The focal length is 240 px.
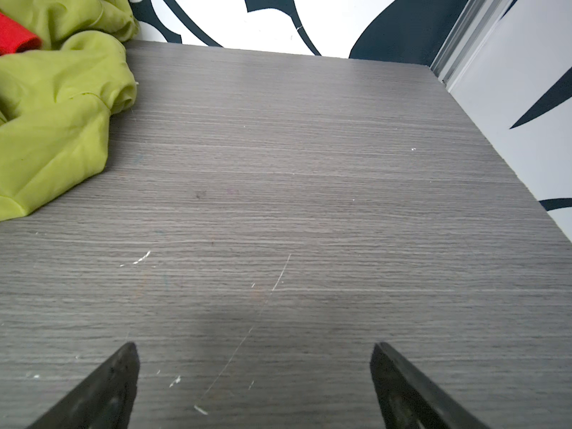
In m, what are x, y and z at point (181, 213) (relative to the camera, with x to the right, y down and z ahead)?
(-0.079, -0.001, 0.172)

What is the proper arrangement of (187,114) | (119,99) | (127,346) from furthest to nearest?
(187,114)
(119,99)
(127,346)

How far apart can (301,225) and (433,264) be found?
9.9 cm

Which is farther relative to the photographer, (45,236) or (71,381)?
(45,236)

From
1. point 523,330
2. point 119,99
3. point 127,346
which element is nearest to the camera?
point 127,346

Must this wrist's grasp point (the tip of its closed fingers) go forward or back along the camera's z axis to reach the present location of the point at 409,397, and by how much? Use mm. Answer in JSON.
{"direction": "back", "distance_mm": 17}

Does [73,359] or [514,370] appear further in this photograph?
[514,370]

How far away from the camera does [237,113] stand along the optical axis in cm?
25.9

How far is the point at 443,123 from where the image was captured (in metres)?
0.315

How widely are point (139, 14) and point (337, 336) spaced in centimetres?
45.9

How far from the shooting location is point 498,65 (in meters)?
0.380

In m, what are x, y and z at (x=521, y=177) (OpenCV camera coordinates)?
(0.295, -0.044, 0.342)

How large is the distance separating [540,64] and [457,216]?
263 mm

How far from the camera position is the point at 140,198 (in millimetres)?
172

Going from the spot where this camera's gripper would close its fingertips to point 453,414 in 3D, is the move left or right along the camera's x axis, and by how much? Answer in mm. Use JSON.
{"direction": "right", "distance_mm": 54}

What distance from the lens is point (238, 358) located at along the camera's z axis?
12.7cm

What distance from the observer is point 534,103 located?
339 millimetres

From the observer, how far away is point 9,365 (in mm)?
104

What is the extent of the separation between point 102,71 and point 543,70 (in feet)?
1.606

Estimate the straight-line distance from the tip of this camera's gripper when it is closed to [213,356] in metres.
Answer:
0.046

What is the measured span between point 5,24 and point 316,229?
0.301m

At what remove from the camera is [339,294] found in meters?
0.159

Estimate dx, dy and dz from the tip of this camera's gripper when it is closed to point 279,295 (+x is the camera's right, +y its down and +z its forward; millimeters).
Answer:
(7, -4, 58)

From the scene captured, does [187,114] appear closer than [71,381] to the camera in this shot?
No

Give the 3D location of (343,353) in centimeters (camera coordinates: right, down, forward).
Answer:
(3.1, 7.3, 13.9)

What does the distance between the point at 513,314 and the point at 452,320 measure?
0.151ft

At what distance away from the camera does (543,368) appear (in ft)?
0.517
